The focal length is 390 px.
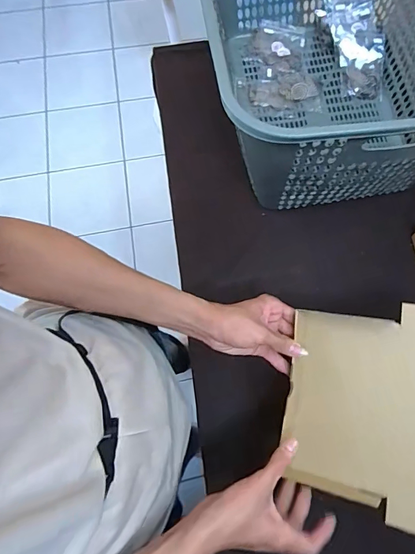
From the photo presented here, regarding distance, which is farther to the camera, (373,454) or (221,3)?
(221,3)

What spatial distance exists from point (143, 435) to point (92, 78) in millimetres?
1829

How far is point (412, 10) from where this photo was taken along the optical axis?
69.4 cm

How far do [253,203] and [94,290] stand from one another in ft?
1.246

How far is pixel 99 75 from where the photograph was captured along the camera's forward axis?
1.856m

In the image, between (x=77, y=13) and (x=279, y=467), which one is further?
(x=77, y=13)

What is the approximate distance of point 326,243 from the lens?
2.433ft

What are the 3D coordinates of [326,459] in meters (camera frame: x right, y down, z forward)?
(0.152, 0.223, 0.492)

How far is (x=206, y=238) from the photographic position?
2.560ft

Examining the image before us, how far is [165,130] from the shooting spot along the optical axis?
2.692ft

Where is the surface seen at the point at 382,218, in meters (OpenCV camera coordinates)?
(0.346, -0.118, 0.715)

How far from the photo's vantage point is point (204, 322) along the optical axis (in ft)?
1.642

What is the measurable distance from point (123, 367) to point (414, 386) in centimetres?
34.6

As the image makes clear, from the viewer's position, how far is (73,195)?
5.856 ft

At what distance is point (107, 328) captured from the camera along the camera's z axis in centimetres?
53.3

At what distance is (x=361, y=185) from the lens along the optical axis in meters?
0.610

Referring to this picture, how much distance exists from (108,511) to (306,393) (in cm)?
24.3

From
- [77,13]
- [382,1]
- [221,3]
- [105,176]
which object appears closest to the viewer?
[382,1]

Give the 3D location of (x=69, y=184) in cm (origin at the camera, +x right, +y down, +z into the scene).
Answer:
(-56.2, -40.7, 177.1)

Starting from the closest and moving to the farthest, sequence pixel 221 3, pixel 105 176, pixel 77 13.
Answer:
pixel 221 3
pixel 105 176
pixel 77 13

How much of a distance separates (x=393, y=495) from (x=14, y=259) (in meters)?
0.499

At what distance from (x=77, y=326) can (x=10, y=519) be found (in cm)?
22.5

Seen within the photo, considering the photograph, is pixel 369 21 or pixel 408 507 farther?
pixel 369 21
